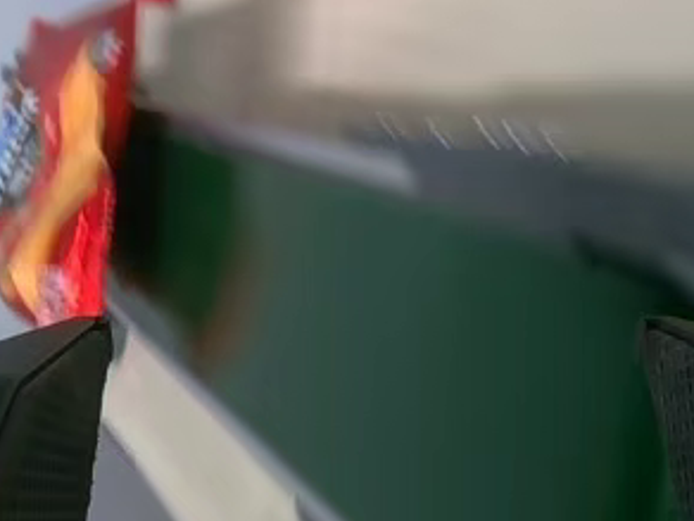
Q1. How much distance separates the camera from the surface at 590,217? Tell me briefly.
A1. Approximately 14.4 cm.

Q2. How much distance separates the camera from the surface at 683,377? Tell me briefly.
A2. Approximately 9.6 cm.

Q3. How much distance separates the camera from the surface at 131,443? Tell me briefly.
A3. Approximately 70.5 cm.

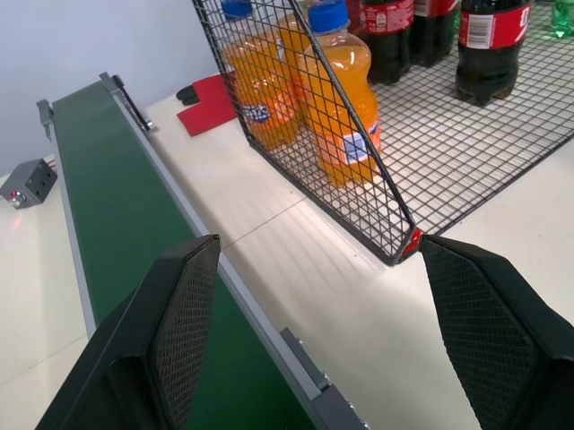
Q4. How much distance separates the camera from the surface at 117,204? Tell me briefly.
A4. Approximately 29.4 cm.

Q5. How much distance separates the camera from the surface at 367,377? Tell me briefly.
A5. Approximately 22.4 cm.

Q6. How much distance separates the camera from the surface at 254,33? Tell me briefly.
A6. Approximately 33.4 cm.

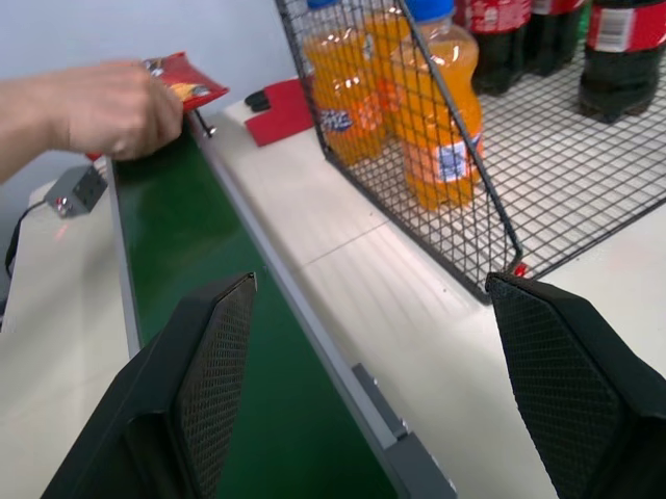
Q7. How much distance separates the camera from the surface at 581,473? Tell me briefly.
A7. Approximately 6.8 cm.

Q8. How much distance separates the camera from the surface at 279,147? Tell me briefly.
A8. Approximately 47.5 cm.

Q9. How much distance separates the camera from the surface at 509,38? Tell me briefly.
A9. Approximately 38.6 cm.

